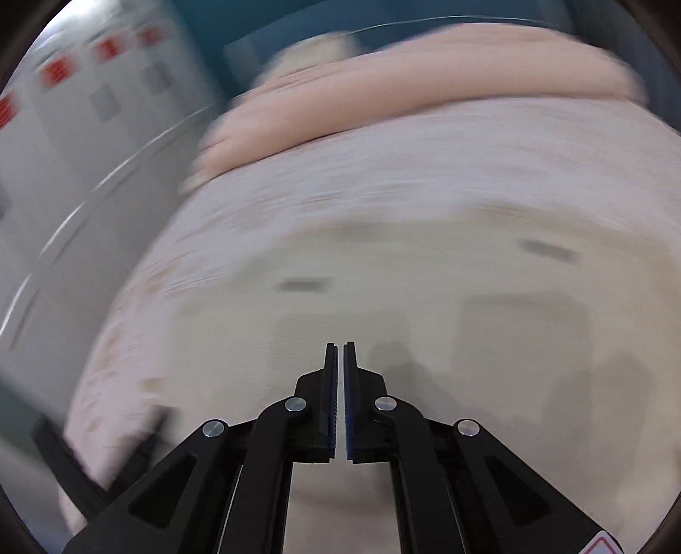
farther from camera (the blanket seen at column 426, row 171 vs the point at column 146, row 310):
point at column 146, row 310
the pink duvet seen at column 405, row 107 distance from lens (centimetres):
51.1
measured depth of the beige garment seen at column 426, row 320 (centimetres):
17.5
camera range to the point at column 450, row 101 (centimetres):
48.4
sensor-to-point at column 477, row 265 distance (centimetres):
18.7
the point at column 331, row 463 depth value (centimetres):
12.5
